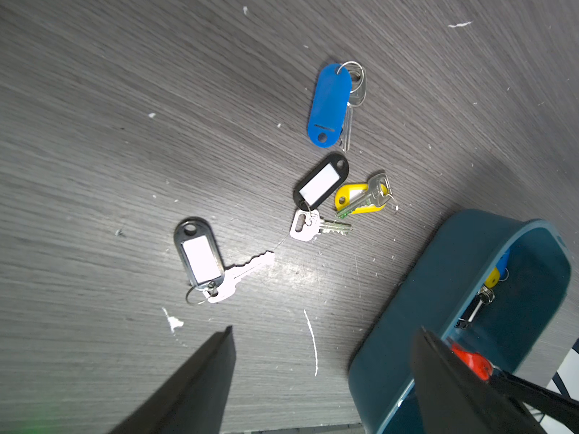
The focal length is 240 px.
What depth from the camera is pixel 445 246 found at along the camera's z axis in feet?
0.678

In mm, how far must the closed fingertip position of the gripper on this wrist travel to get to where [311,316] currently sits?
126

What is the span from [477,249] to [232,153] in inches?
7.74

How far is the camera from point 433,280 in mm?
200

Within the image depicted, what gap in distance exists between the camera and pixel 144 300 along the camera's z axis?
0.170m

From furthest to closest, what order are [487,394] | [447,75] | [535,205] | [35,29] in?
[535,205], [447,75], [35,29], [487,394]

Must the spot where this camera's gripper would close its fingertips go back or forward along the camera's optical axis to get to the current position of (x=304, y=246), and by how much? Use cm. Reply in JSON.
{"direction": "forward", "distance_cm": 9.5}

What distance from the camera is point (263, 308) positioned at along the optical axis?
0.199 m

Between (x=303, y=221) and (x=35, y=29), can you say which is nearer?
(x=35, y=29)

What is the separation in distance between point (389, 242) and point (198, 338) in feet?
0.567

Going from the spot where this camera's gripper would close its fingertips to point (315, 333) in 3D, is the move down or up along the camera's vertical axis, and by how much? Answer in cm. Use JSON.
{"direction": "down", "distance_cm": 5.2}

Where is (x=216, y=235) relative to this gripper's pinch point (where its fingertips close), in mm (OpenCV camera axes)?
(-59, -36, 73)

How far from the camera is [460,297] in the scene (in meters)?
0.172

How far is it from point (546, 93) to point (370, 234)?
0.762 ft

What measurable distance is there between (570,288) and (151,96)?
647 mm

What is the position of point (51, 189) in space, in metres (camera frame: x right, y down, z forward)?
(-0.120, -0.013, 0.138)

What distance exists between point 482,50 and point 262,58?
0.603ft

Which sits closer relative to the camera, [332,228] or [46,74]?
[46,74]

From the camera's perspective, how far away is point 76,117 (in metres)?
0.130

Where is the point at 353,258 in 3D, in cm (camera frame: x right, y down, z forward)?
(5.8, 3.4, 20.9)

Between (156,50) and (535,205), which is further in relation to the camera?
(535,205)

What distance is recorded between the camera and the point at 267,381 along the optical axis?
225mm

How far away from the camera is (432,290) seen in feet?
0.644

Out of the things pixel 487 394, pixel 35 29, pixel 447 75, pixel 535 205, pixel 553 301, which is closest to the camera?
pixel 487 394

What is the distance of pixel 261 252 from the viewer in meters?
0.183

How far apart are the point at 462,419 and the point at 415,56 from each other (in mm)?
199

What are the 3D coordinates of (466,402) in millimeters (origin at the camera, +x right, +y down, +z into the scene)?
(45, 44, 58)
